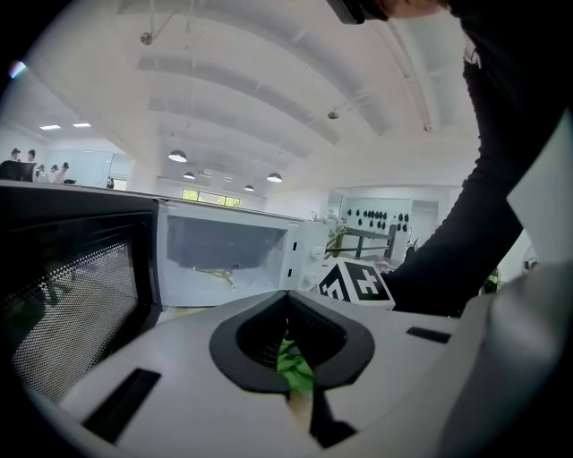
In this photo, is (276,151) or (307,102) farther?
(276,151)

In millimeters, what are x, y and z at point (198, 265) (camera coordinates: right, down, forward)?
(-287, 127, 392)

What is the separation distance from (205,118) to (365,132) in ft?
13.15

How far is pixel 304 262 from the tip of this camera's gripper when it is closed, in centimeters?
26.3

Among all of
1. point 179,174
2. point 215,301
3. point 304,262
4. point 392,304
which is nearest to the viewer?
point 392,304

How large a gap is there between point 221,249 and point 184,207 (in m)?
0.24

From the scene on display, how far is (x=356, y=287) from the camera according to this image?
120 mm

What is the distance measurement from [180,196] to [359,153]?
6413 mm

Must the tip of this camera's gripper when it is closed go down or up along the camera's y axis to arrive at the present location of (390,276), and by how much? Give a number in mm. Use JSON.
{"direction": "down", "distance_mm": 23}

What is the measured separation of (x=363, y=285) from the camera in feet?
0.41

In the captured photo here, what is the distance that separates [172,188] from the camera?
14.431ft

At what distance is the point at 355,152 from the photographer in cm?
302.4

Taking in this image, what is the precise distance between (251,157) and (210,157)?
1.52 metres

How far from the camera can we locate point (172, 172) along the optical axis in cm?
413.3

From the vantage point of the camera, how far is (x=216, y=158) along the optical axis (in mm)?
4346

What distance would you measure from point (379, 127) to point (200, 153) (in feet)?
17.50

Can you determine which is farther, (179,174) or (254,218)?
(179,174)

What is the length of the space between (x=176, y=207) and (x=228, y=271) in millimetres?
282

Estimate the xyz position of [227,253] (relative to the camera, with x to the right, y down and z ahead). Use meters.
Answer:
(-0.202, 0.094, 0.447)

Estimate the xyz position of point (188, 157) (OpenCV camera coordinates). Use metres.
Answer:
(-3.603, -2.557, 4.083)

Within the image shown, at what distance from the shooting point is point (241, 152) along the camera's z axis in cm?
408.9

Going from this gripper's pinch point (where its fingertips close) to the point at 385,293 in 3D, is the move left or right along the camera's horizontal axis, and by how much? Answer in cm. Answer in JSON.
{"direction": "right", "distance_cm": 10.1}

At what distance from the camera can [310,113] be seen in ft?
8.14

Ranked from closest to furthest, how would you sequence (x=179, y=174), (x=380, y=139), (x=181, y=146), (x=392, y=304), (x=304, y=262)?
(x=392, y=304) < (x=304, y=262) < (x=380, y=139) < (x=181, y=146) < (x=179, y=174)

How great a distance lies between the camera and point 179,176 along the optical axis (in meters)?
4.40

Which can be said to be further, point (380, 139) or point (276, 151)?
point (276, 151)

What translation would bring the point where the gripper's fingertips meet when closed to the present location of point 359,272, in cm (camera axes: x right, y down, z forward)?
(7.6, -0.1, 2.9)
